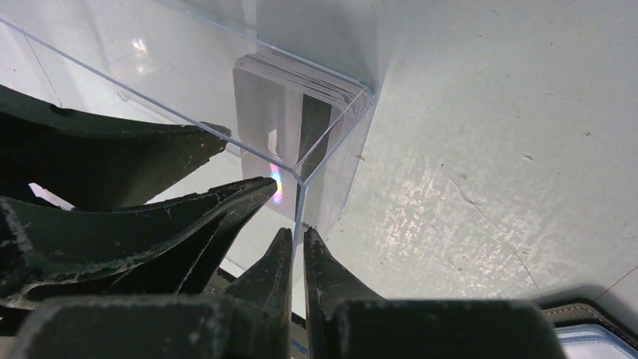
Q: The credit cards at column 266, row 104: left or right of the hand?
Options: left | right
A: left
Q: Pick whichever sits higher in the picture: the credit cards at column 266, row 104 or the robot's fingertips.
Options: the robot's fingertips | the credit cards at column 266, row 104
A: the credit cards at column 266, row 104
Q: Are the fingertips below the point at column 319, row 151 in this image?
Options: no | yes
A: yes
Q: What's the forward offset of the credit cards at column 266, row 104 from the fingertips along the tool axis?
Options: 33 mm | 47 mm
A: 47 mm
